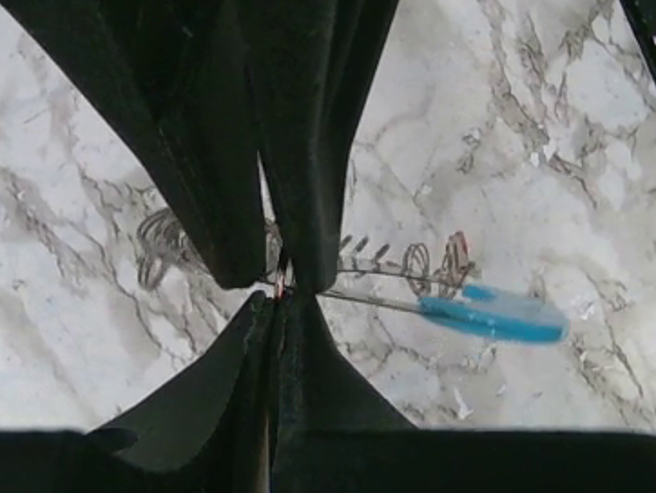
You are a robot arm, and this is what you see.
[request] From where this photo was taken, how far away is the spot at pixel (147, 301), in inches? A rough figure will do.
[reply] 18in
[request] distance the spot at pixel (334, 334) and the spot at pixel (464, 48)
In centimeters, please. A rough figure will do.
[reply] 19cm
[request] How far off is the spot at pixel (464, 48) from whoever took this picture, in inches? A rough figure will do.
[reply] 17in
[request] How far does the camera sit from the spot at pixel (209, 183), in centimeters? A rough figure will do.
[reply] 13cm
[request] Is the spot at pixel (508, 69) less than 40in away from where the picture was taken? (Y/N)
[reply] Y
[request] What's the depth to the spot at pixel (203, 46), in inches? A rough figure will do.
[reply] 5in
